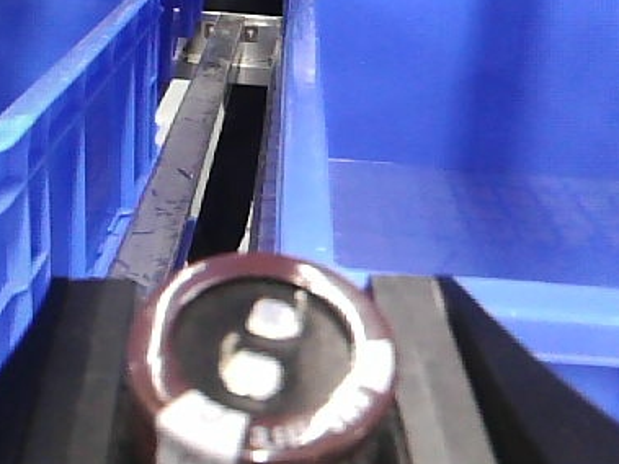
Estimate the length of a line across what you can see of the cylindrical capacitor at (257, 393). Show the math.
Actual span ≈ 2.7 cm
Opposite edges: (133, 393), (392, 393)
Span in the image = 392 - 133 = 259 px
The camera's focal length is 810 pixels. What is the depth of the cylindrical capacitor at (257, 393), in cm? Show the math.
Distance = focal length × actual span / span in the image = 810 × 2.7 / 259 = 8.4 cm
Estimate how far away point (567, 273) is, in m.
0.54
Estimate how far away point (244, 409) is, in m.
0.08
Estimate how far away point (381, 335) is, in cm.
8.9
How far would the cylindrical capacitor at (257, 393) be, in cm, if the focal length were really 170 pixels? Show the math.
Distance = focal length × actual span / span in the image = 170 × 2.7 / 259 = 1.8 cm
